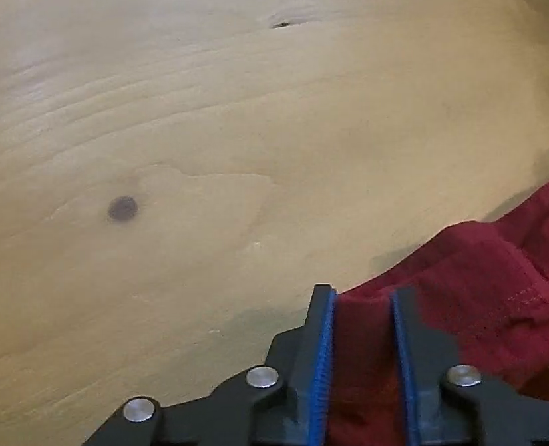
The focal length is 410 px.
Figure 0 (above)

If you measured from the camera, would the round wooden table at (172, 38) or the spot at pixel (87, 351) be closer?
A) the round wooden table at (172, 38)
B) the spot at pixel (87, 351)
B

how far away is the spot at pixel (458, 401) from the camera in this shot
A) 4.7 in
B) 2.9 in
B

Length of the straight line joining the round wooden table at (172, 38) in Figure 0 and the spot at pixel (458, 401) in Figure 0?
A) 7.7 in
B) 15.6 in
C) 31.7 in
A

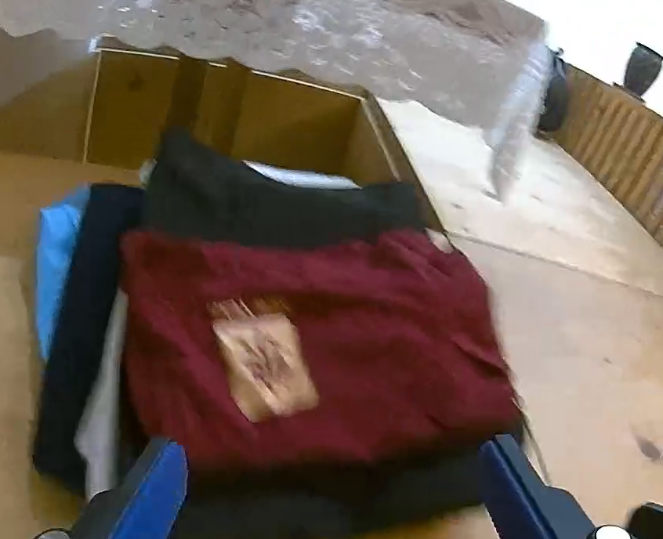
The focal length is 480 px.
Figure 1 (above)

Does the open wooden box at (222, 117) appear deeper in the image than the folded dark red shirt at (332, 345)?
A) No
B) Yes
B

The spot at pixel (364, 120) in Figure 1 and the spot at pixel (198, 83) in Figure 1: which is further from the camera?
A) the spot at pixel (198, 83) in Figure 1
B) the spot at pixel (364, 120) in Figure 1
B

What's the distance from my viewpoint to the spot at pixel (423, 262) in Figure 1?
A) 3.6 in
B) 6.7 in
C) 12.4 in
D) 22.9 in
C

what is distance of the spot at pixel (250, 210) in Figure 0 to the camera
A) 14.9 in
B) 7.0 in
B

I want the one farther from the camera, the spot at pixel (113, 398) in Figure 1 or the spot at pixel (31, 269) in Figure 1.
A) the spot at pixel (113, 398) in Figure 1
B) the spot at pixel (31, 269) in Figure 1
B

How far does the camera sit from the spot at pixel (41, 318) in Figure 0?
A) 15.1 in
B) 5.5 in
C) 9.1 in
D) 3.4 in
B

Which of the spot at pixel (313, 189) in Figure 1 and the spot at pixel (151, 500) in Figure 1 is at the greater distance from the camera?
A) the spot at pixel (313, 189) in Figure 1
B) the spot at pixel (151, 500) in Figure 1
A

